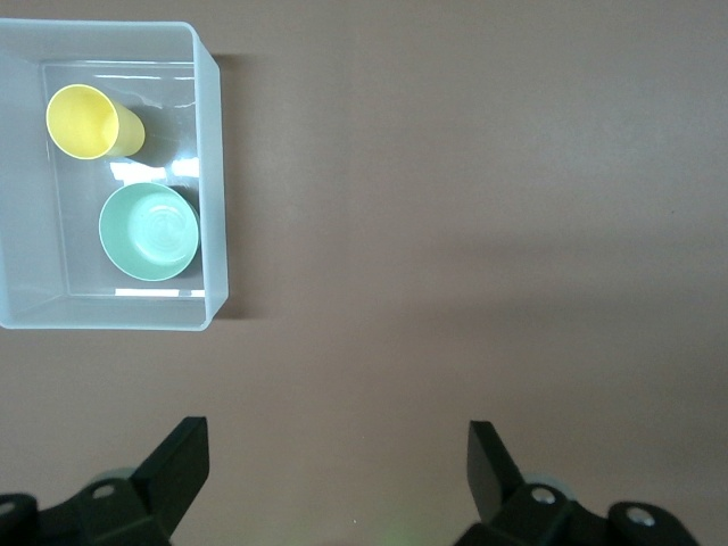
Q: What's the camera depth reading for the bowl seen at (147, 231)? Reply in plain English.
A: The depth of the bowl seen at (147, 231) is 57.0 cm.
Q: Guess how far the cup seen at (85, 121) is from the lens. Reply in plain English.
A: The range from the camera to the cup seen at (85, 121) is 51.5 cm.
Q: In three-dimensional space, how far apart are the cup seen at (85, 121) and the spot at (50, 142)? Reply in plain English.
A: Taking depth into account, the cup seen at (85, 121) and the spot at (50, 142) are 8.5 cm apart.
Q: how far away is the spot at (261, 251) from the bowl seen at (147, 231)
Reply in plain English.
A: The 3D distance between the bowl seen at (147, 231) and the spot at (261, 251) comes to 14.9 cm.
Q: What's the distance from my viewpoint to the spot at (91, 143)? Reply in plain English.
A: The camera sees the spot at (91, 143) at a depth of 52.6 cm.
Q: Can you estimate how far the spot at (34, 195) is from the spot at (149, 79)? Reply in plain English.
A: The vector from the spot at (149, 79) to the spot at (34, 195) has a length of 20.2 cm.
